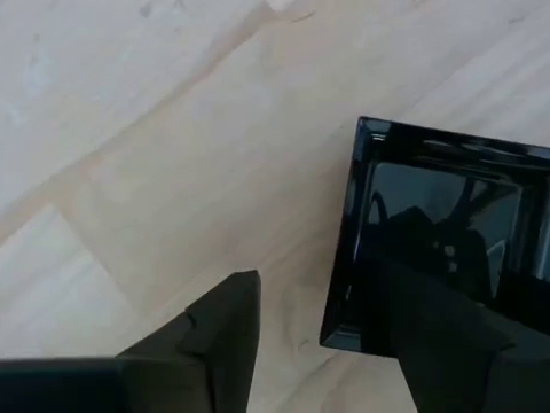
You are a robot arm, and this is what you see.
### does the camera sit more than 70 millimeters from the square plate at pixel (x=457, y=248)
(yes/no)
Yes.

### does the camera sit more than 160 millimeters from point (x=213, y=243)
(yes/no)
No.

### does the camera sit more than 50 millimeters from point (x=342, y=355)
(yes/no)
Yes.

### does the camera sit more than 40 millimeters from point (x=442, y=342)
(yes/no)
Yes.

